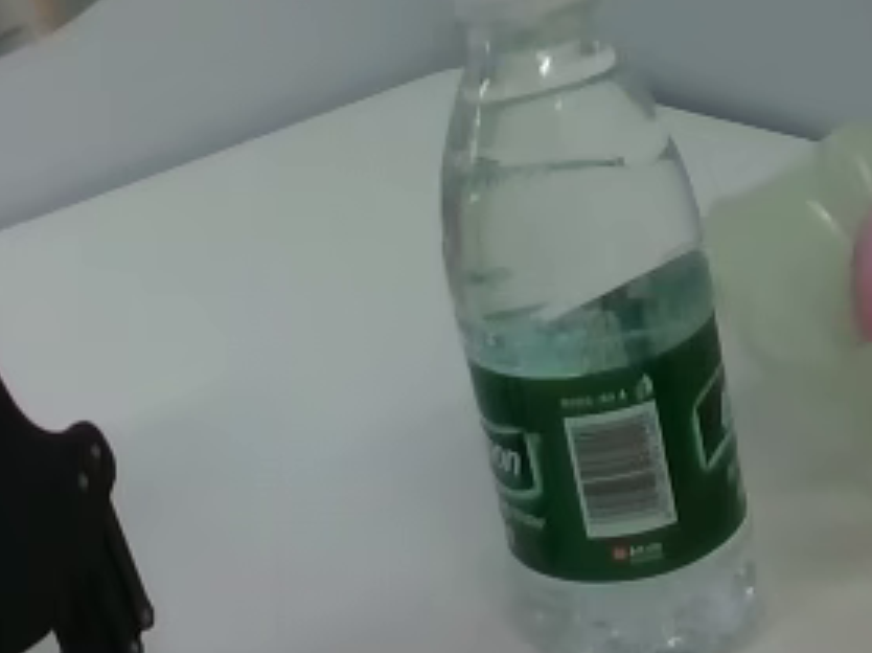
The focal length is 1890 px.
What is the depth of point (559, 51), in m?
0.41
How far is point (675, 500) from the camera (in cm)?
43.3
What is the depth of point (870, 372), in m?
0.46
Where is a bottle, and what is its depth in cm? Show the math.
Position in the image: (572, 221)
Endpoints: (459, 319), (705, 270)
Span in the image = sqrt((705 - 459)^2 + (319 - 270)^2) = 251 px
Physical span: about 5.7 cm
Depth = focal length * physical span / span in the image = 1890 * 5.7 / 251 = 42.9 cm
